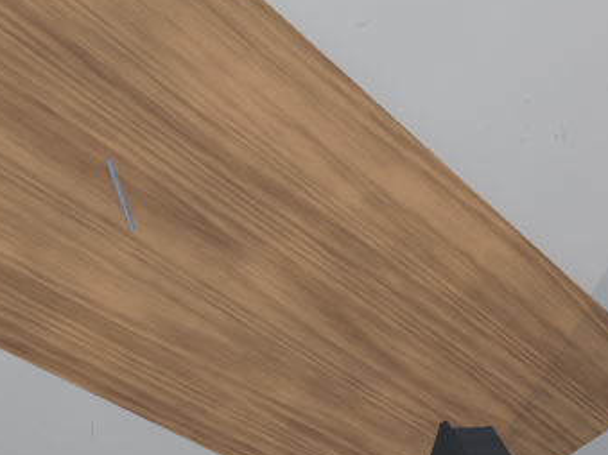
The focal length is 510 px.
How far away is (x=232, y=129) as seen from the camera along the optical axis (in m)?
0.249

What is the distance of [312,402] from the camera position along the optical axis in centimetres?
33.0

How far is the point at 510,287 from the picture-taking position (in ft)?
1.037

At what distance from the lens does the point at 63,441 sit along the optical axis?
313 millimetres

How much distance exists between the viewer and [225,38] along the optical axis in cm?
23.2

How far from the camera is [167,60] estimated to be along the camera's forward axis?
23.1 cm

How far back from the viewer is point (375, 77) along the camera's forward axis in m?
0.255
